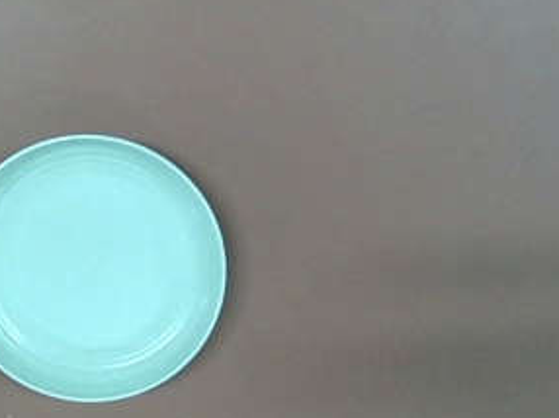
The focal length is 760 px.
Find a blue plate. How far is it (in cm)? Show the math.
Position in the image: (86, 256)
Endpoints: (88, 135), (88, 401)
Size in pixels = 401 - 135 = 266 px
True size ≈ 19.8 cm
Distance from the camera = focal length · true size / size in pixels = 760 · 19.8 / 266 = 56.6 cm
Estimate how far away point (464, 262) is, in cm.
56.8
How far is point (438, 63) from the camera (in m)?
0.55
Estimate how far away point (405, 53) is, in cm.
54.4
